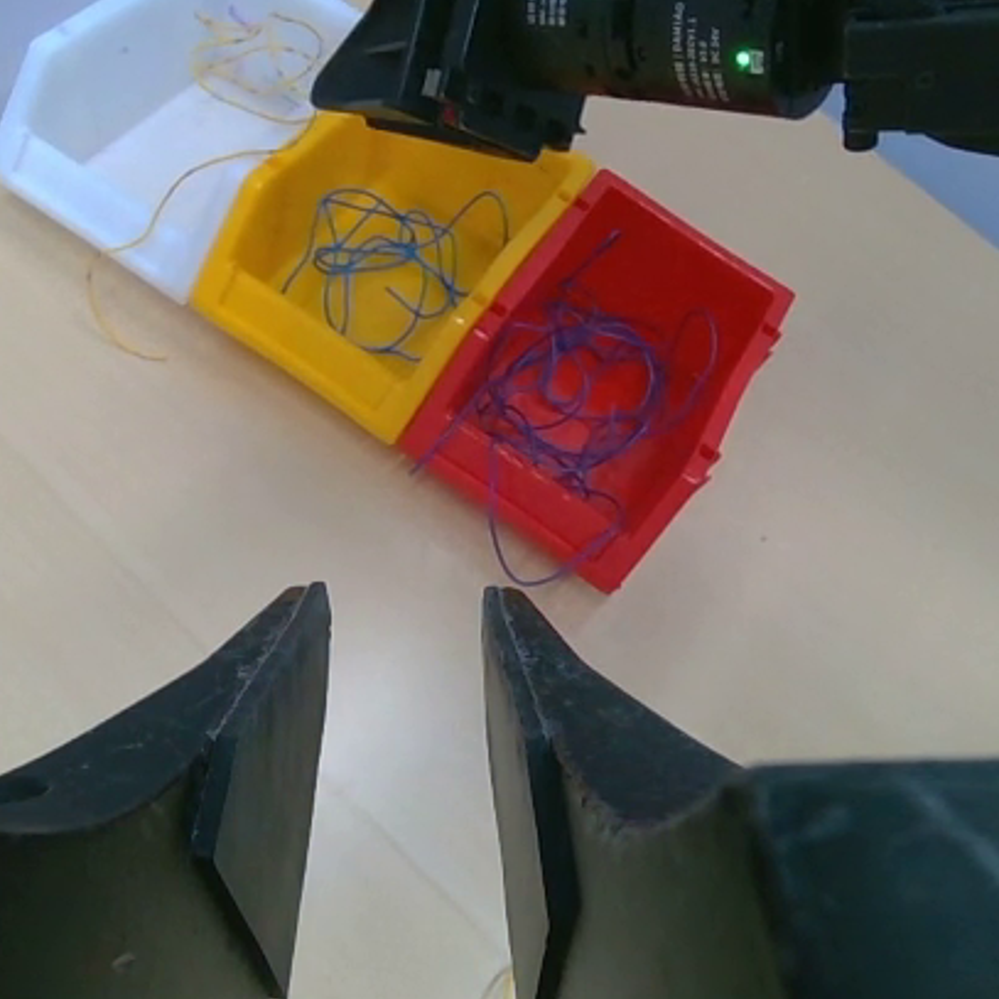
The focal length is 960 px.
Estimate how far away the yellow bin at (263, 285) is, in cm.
44.0
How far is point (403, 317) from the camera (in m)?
0.505
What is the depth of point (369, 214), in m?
0.518
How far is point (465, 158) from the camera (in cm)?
51.2
